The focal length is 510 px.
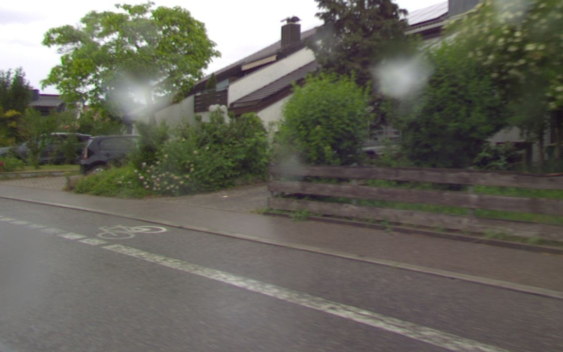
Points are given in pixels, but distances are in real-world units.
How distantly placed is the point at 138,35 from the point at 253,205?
56.8 ft

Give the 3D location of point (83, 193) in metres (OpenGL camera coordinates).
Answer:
(-5.14, -0.41, -14.23)

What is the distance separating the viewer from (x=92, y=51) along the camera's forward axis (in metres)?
21.5

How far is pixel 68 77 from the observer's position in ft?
73.3

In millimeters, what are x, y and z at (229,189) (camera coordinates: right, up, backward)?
(-1248, -310, -13126)

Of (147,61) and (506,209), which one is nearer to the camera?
(506,209)

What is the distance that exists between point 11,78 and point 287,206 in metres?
23.7

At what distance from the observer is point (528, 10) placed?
7076 mm

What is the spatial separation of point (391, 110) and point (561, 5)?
305 centimetres

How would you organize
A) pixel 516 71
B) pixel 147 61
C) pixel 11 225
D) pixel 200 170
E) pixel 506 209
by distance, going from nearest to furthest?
1. pixel 506 209
2. pixel 516 71
3. pixel 11 225
4. pixel 200 170
5. pixel 147 61

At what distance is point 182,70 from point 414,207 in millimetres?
17070

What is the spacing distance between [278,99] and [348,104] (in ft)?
37.7

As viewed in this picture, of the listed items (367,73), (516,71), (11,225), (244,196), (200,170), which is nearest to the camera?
(516,71)

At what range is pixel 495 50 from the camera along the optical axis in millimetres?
7825

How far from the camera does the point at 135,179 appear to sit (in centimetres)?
1379

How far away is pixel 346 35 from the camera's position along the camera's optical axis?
56.4ft

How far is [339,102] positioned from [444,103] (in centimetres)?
195

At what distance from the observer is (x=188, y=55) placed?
22032 mm

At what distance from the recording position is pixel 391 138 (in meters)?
10.5

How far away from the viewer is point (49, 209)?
1167cm

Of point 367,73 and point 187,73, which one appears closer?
point 367,73

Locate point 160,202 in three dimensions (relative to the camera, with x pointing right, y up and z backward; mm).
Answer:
(-2641, -553, -11918)

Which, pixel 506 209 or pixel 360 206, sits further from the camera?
pixel 360 206
